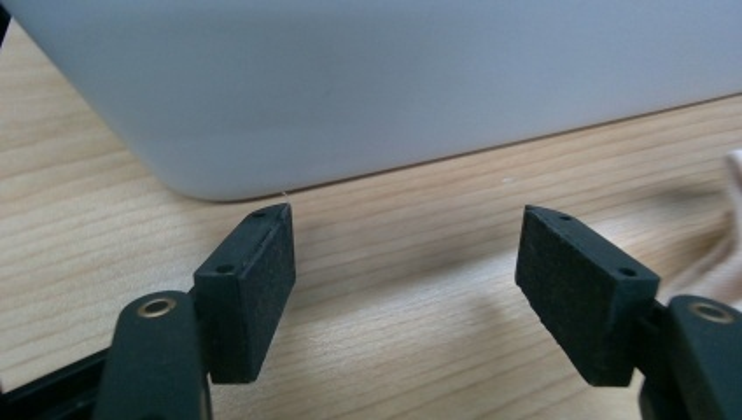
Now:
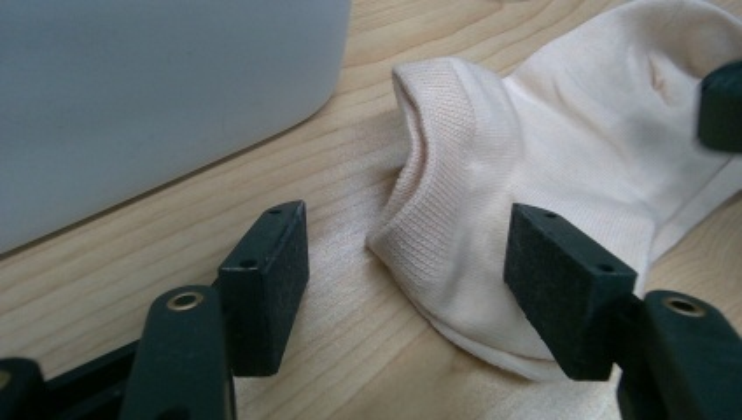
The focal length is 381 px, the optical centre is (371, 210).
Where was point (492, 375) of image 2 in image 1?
out of view
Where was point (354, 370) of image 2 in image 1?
out of view
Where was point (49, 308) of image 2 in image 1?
[664, 154]
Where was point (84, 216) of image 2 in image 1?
[674, 105]
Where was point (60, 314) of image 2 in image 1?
[672, 159]
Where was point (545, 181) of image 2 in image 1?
out of view
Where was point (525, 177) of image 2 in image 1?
out of view
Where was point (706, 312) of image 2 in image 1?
on the gripper
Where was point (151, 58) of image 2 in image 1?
out of view
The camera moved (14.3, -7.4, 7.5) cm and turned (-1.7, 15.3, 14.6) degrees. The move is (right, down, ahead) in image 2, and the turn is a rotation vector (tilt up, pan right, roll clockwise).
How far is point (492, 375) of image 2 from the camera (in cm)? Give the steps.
Match in image 1: out of view, so can't triangulate
Depth by eye ≈ 10.1 cm
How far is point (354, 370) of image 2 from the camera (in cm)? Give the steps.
Match in image 1: out of view, so can't triangulate
Depth by eye ≈ 9.6 cm
